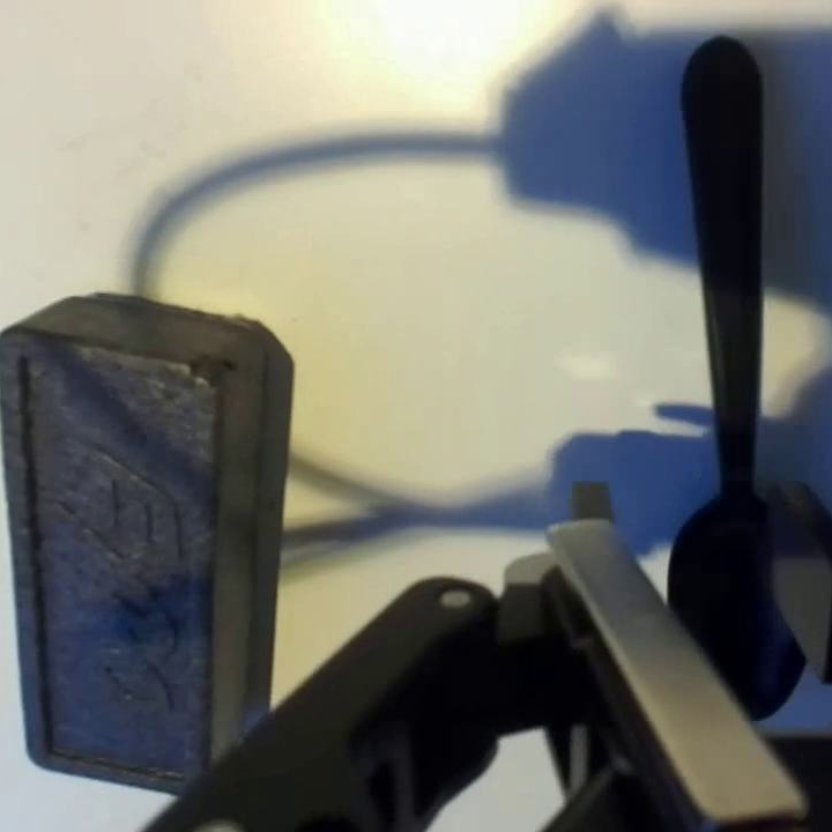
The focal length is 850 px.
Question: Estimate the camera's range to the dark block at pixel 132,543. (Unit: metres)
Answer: 0.191

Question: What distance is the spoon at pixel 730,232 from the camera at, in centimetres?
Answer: 17.3

